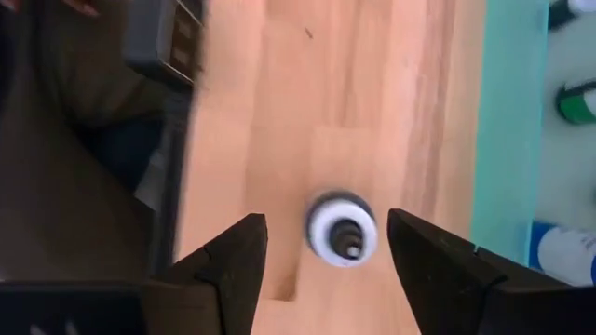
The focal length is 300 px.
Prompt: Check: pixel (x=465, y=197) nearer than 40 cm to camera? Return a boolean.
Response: true

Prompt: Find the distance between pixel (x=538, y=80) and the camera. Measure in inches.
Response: 8.6 in

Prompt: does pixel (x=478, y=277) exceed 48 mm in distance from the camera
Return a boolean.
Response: true

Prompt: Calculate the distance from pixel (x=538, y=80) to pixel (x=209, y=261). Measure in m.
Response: 0.262 m

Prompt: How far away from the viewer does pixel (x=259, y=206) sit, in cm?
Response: 22.1 cm

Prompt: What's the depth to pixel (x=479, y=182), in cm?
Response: 21.5 cm

